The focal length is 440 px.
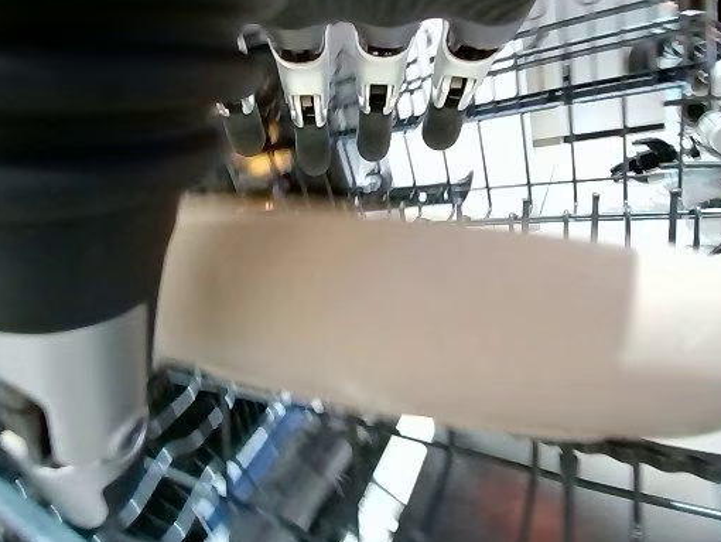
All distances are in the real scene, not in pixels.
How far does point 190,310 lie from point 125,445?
33mm

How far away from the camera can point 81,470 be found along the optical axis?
8.3cm

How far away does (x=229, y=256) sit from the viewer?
4.11 inches

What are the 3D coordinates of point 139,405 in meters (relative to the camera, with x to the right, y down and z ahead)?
(-0.043, 0.026, 0.084)

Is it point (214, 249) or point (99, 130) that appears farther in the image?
point (214, 249)

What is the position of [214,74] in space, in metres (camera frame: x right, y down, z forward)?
(-0.019, -0.026, 0.056)

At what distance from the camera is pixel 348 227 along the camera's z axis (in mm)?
101

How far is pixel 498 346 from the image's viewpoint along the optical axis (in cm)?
9.7

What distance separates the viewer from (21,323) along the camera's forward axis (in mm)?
57

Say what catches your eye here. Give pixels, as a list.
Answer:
- plate [447, 330]

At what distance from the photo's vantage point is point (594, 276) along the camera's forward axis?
0.311 feet

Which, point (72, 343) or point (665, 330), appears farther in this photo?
point (665, 330)

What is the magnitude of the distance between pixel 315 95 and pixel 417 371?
97 millimetres

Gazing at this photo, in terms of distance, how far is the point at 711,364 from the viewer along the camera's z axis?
94 mm

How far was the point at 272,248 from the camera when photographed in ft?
0.338

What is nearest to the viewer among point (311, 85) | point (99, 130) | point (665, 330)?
point (99, 130)

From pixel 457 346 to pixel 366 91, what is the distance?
0.102m
